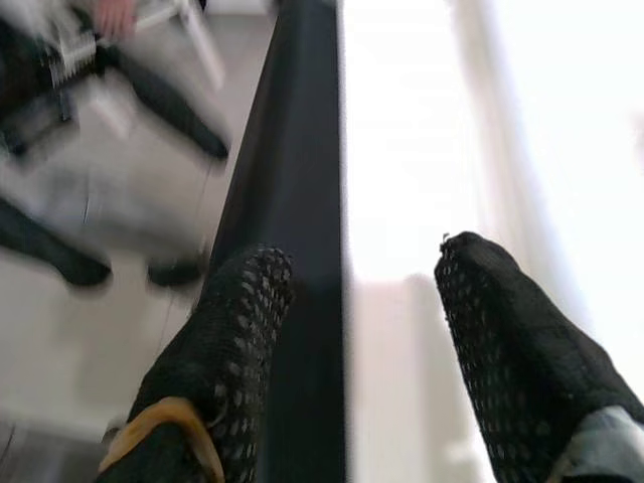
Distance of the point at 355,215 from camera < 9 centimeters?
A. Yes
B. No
B
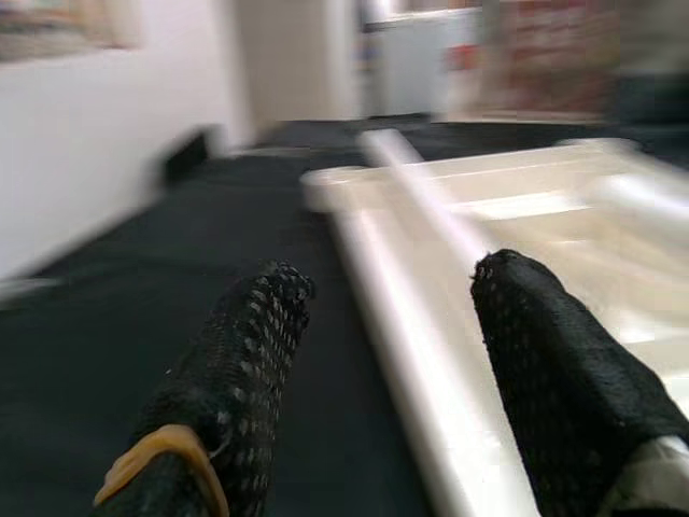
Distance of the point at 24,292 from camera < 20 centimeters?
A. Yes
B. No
B
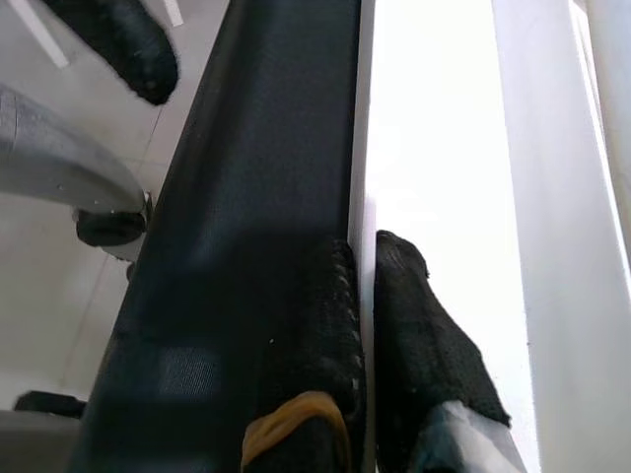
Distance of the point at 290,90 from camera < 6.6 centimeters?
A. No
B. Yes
A
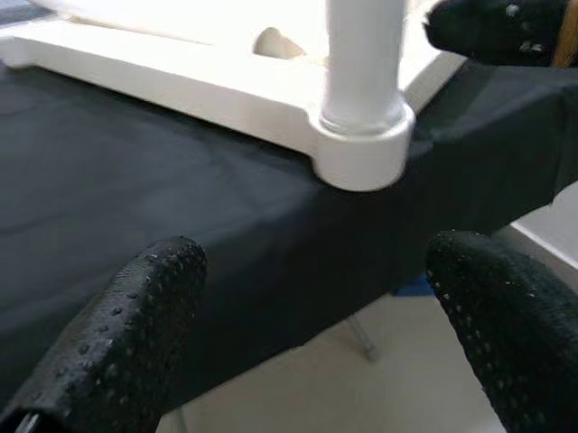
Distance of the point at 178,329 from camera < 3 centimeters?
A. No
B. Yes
A
